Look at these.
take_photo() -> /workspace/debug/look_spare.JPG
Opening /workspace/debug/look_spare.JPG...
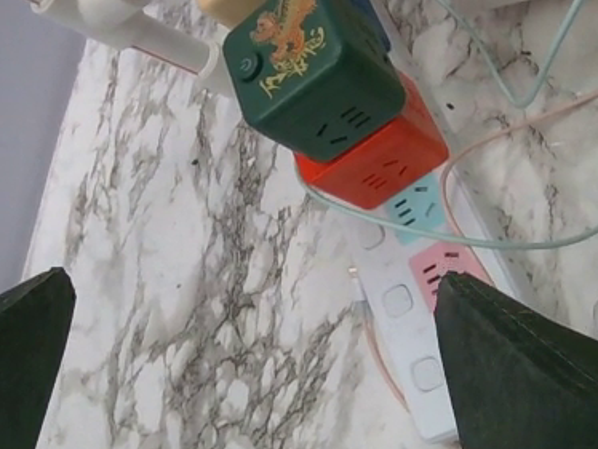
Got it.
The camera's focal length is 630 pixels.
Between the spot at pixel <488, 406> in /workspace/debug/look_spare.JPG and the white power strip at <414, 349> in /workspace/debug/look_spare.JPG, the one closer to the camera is the spot at pixel <488, 406> in /workspace/debug/look_spare.JPG.
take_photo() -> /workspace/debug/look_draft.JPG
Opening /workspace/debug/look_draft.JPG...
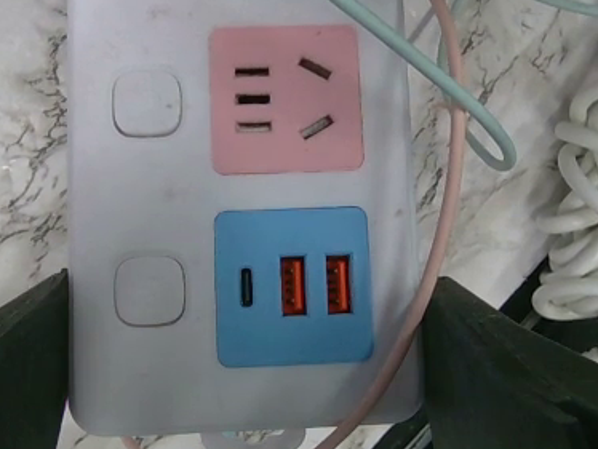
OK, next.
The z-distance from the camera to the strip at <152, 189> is 5.4 inches.
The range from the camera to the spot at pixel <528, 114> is 10.9 inches.
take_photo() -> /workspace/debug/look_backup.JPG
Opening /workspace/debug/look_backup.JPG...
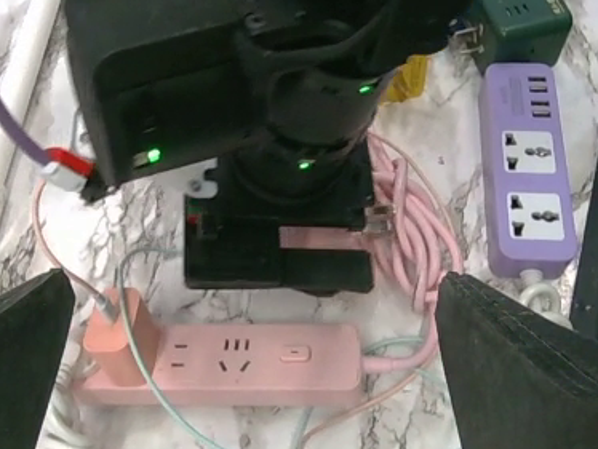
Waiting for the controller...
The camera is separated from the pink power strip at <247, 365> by 14.6 inches.
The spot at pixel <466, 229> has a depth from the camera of 17.4 inches.
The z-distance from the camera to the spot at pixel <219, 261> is 12.3 inches.
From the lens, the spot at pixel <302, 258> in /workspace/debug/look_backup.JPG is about 13.1 inches away.
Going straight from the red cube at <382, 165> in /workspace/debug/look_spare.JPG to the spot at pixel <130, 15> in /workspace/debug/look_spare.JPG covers 7.2 inches.
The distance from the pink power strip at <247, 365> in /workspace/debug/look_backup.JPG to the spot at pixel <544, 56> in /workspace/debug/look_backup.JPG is 12.5 inches.
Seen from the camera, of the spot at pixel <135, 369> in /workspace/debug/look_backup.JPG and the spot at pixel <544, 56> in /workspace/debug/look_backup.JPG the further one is the spot at pixel <544, 56> in /workspace/debug/look_backup.JPG.
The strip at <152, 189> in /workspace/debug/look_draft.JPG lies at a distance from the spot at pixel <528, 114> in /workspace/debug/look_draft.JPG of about 7.8 inches.
